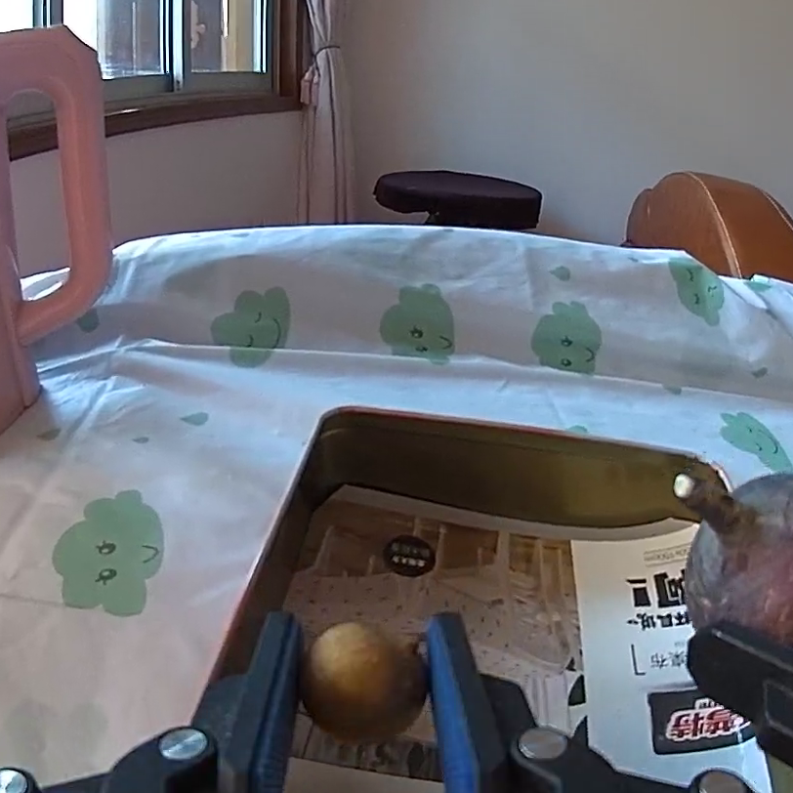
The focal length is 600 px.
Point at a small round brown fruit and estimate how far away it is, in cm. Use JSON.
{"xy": [360, 683], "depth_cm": 10.4}
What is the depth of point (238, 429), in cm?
27.9
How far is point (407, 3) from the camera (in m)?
1.845
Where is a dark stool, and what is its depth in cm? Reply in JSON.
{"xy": [453, 197], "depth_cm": 181.0}
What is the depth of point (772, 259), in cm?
104.0
